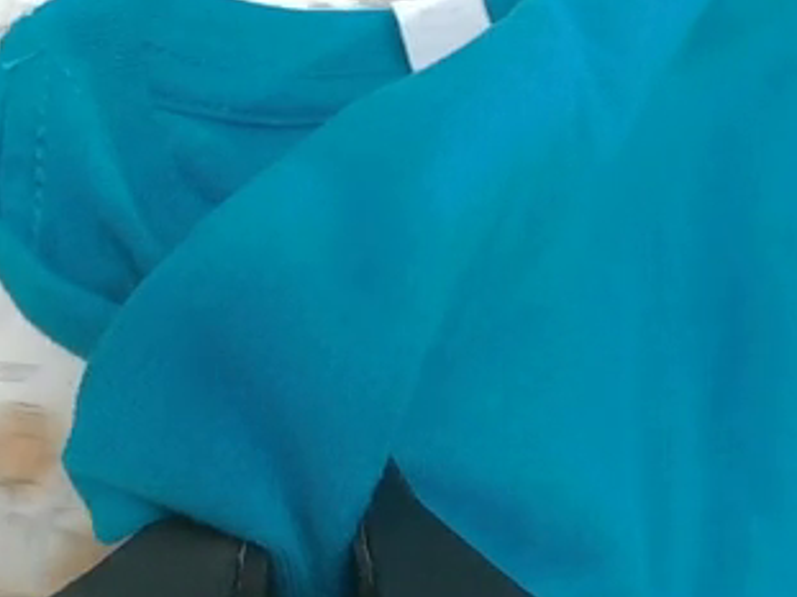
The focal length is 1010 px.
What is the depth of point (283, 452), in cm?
10.4
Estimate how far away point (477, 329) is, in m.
0.179
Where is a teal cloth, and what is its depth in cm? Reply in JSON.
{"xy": [631, 267], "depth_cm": 20.5}
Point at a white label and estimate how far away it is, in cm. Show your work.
Location: (436, 24)
Opposite edges: (404, 37), (485, 12)
Span in pixels = √((485 - 404)² + (37 - 12)²) = 85 px
Real span ≈ 2.1 cm
Distance = focal length × real span / span in pixels = 1010 × 2.1 / 85 = 25.0 cm
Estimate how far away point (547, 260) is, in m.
0.188
